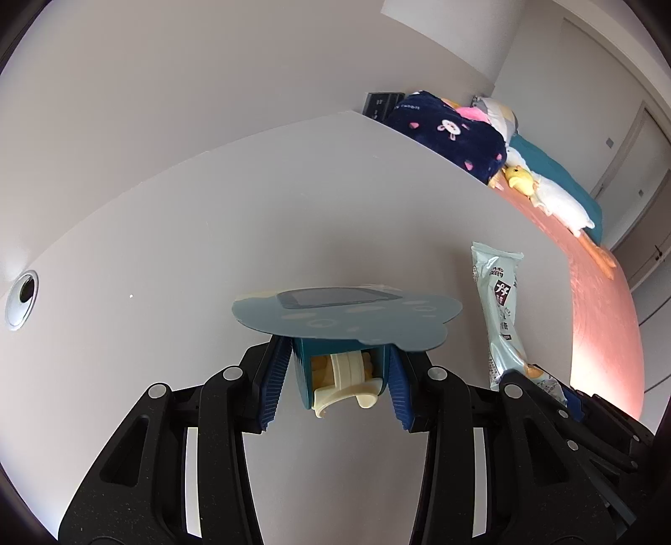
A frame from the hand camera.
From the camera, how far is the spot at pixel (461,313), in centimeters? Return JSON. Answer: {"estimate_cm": 19.5}
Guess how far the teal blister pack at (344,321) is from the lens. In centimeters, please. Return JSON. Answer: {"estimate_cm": 9.0}
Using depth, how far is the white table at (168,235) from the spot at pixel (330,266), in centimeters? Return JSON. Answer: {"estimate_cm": 13.7}
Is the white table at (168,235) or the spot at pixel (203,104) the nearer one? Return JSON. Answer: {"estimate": "white table at (168,235)"}
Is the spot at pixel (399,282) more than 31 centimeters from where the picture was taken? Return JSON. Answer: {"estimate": false}
